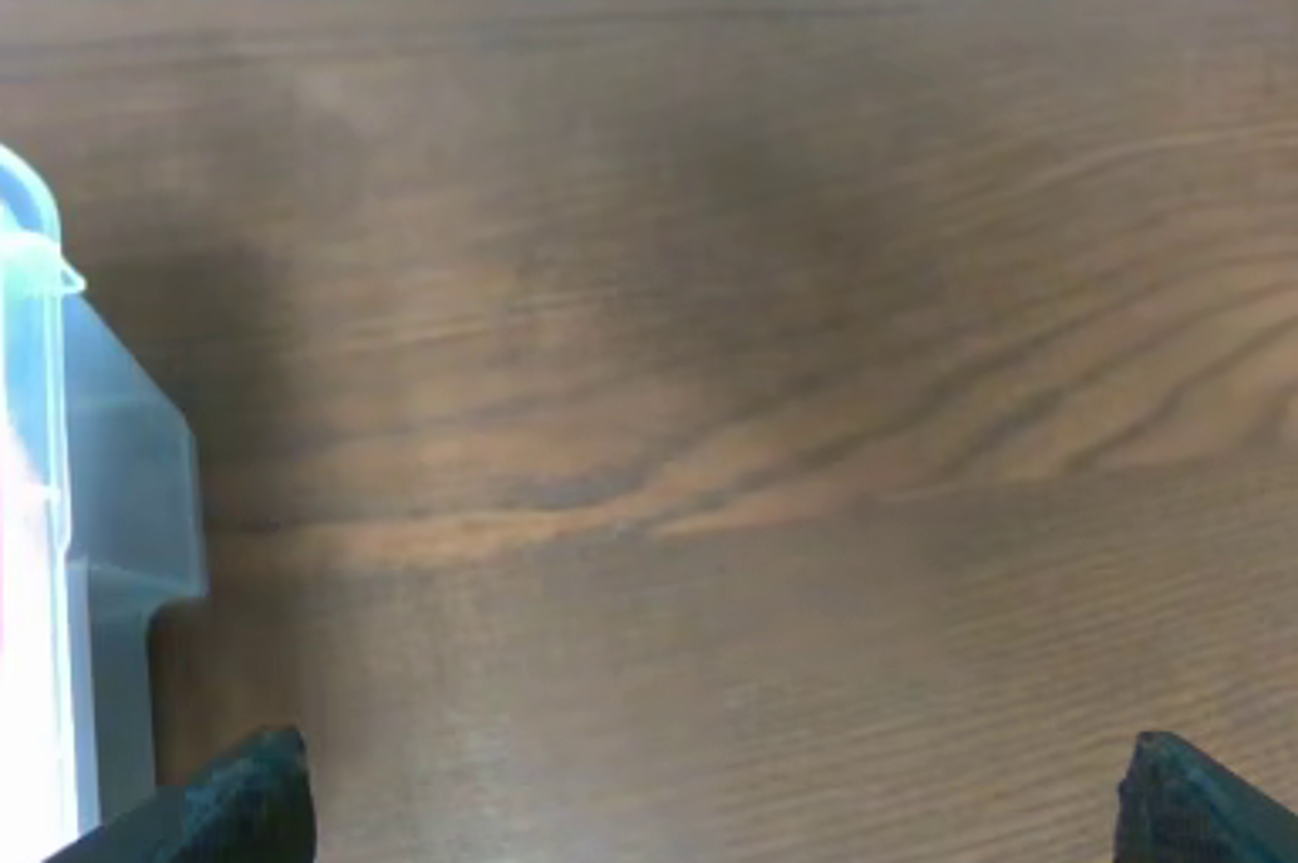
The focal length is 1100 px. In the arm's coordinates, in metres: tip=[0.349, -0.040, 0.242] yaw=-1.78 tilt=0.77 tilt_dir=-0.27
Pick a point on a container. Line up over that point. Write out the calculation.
Container: pixel (35, 321)
Where the gripper would land: (672, 811)
Offset right in the picture ≈ -0.139 m
Offset up in the picture ≈ 0.097 m
Picture right, in the arm's axes = (cos(yaw), sin(yaw)) = (cos(-1.78), sin(-1.78)) = (-0.208, -0.978)
Picture up, in the arm's axes = (-sin(yaw), cos(yaw)) = (0.978, -0.208)
Move = offset right * picture right + offset up * picture up = -0.139 * (-0.208, -0.978) + 0.097 * (0.978, -0.208) = (0.124, 0.116) m
New position = tip + move = (0.349, -0.040) + (0.124, 0.116) = (0.473, 0.076) m
Distance to move = sqrt(0.124^2 + 0.116^2) = 0.170 m
Lined up before moving (within 0.02 m)? 0.170 >= 0.02, so no
